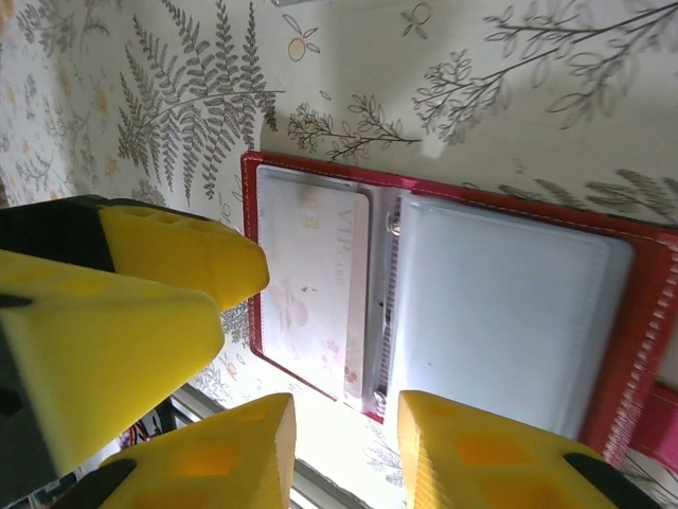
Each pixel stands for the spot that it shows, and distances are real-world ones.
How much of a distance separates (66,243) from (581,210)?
169 millimetres

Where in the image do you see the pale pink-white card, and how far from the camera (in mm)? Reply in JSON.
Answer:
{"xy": [315, 292], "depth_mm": 171}

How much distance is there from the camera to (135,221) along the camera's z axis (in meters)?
0.144

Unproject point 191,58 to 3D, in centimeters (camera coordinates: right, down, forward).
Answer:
(-7.2, -9.3, 19.5)

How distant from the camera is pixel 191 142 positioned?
8.39 inches

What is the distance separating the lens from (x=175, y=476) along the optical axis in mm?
60

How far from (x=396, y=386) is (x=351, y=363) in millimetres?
24

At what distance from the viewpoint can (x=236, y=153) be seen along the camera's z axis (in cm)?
19.2

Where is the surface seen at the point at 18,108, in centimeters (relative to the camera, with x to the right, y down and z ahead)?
(-30.1, -13.5, 38.0)

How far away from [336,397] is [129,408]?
11.2cm

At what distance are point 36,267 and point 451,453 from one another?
3.72 inches

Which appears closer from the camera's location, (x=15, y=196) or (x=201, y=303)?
(x=201, y=303)

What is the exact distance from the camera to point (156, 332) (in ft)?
0.288

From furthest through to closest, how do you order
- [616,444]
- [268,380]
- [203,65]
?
1. [268,380]
2. [203,65]
3. [616,444]

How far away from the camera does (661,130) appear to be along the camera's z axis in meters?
0.093

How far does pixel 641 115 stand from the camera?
0.094 meters

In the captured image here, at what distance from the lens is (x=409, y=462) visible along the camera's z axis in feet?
0.272

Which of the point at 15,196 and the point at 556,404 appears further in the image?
the point at 15,196
